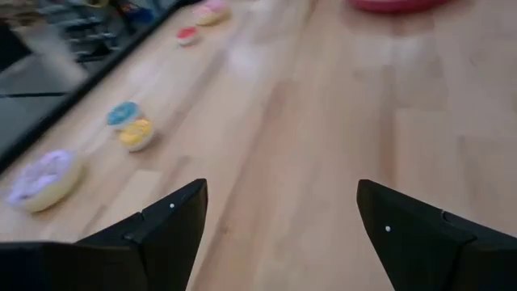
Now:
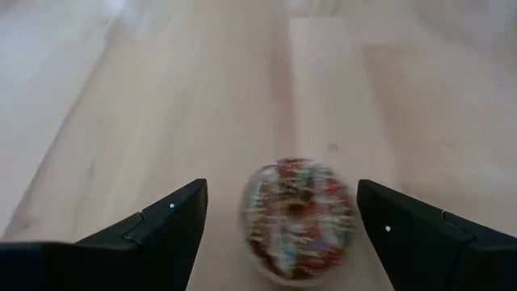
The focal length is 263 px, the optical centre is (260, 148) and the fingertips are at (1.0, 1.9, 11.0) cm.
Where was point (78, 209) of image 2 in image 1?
[253, 228]
